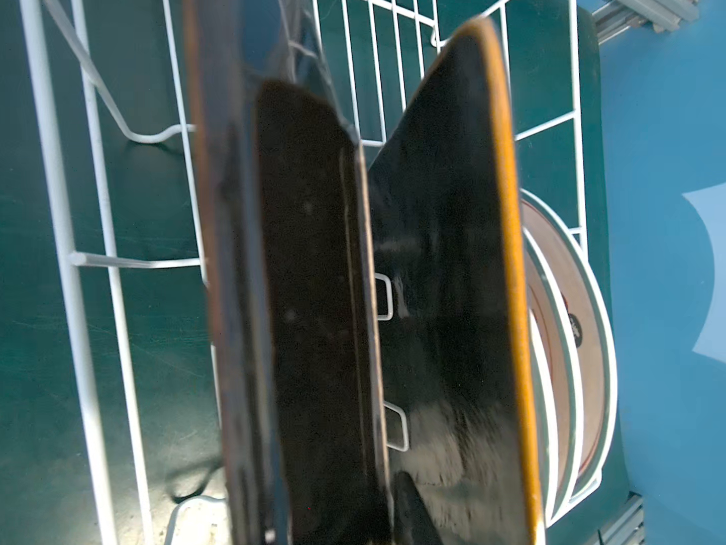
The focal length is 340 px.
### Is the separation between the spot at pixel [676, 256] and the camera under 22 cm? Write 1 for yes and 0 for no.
0

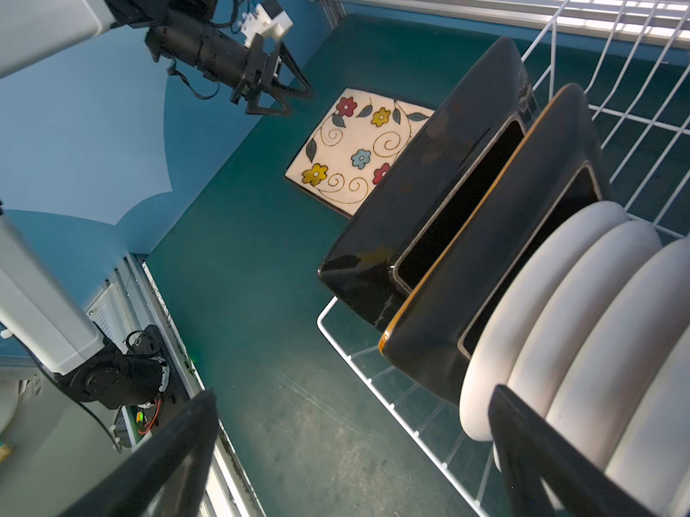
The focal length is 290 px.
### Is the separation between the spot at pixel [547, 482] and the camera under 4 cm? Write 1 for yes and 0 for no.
0

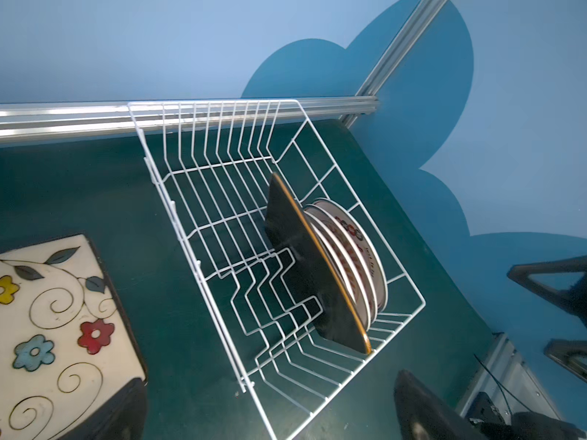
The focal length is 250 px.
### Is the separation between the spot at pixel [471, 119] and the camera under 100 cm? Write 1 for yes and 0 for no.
1

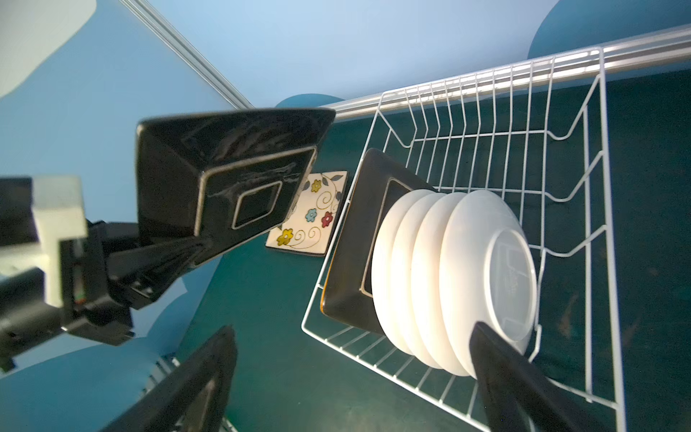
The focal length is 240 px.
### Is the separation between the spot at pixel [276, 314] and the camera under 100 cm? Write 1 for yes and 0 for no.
1

